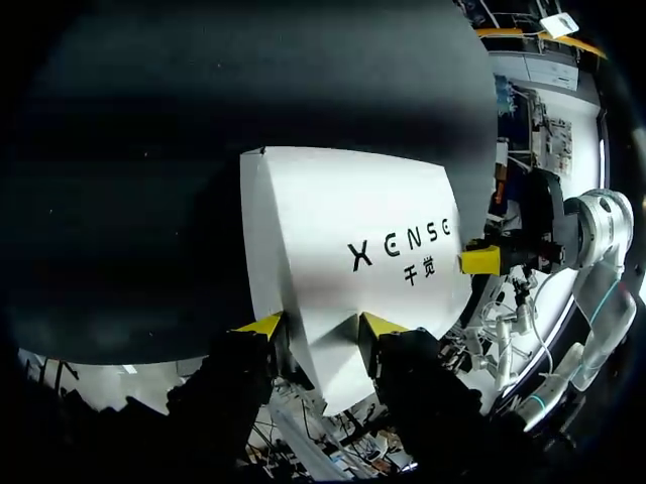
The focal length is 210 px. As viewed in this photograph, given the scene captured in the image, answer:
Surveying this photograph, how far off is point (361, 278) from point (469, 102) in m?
0.436

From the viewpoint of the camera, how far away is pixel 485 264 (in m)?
0.152

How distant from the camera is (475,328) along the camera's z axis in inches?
53.99

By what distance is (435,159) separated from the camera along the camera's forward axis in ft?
0.852

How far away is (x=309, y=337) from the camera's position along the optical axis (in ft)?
0.320

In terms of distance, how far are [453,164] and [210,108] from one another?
0.349 metres

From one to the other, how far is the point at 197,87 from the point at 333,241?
0.446ft

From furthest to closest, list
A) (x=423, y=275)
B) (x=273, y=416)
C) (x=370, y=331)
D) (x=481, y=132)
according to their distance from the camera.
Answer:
(x=273, y=416) > (x=481, y=132) > (x=423, y=275) > (x=370, y=331)

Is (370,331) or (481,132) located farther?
(481,132)

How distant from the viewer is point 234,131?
12.4cm

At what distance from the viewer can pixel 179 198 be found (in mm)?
118

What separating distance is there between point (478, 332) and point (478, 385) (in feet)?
13.047

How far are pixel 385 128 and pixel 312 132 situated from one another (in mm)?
86

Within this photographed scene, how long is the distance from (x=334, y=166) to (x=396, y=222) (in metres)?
0.054

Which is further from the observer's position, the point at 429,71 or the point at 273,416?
the point at 273,416

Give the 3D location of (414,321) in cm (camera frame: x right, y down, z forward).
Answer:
(6.8, 6.4, 14.2)

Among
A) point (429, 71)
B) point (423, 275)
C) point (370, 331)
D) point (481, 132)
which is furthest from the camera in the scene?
point (481, 132)

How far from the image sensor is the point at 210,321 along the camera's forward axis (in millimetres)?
157

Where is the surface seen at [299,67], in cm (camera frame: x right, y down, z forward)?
(-2.0, -13.4, 12.8)

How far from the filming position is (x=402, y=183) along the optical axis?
143mm

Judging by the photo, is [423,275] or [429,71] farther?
[429,71]

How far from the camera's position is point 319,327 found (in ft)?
0.325

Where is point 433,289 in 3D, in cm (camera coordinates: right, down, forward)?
(8.8, 4.3, 15.4)
